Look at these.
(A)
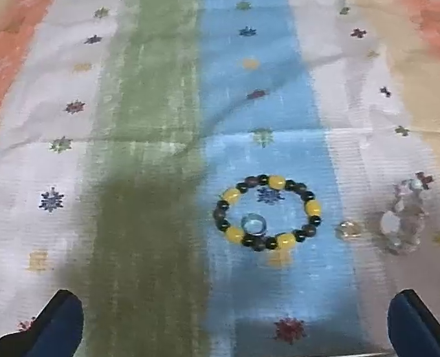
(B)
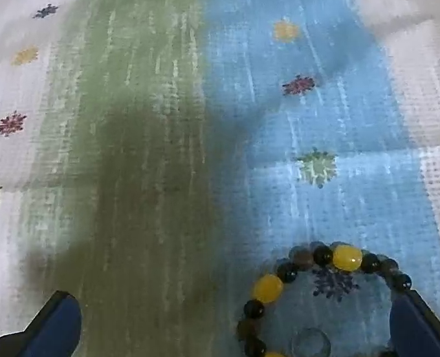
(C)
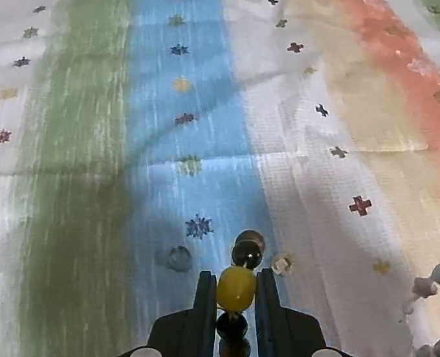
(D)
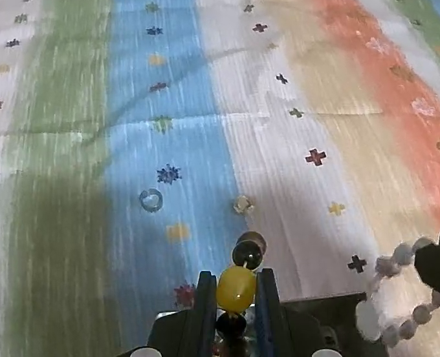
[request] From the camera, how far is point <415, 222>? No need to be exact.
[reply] 14 inches.
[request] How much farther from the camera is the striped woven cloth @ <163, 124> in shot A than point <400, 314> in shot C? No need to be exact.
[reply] 4 inches.
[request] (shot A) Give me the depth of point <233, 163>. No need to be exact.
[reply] 14 inches.
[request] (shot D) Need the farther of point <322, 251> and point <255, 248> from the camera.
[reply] Point <322, 251>.
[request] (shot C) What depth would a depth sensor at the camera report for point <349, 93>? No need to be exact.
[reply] 17 inches.
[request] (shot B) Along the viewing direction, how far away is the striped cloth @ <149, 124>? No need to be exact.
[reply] 9 inches.
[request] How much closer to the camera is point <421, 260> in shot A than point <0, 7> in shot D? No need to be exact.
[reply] 8 inches.
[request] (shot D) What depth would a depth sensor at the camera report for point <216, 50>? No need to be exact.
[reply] 19 inches.
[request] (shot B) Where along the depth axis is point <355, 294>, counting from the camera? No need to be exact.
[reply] 7 inches.
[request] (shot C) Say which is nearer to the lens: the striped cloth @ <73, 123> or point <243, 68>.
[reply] The striped cloth @ <73, 123>.
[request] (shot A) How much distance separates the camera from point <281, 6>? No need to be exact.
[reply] 19 inches.
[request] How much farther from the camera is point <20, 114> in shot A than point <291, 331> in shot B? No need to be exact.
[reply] 8 inches.
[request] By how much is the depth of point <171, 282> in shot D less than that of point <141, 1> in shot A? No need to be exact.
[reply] 8 inches.
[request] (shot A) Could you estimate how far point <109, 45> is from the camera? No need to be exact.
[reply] 18 inches.
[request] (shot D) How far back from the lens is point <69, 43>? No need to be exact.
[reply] 18 inches.
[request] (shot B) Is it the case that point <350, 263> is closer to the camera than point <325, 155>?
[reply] Yes.
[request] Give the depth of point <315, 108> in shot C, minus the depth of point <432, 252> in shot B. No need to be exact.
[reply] 9 inches.
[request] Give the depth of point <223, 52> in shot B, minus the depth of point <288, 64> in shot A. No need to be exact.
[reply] -7 inches.
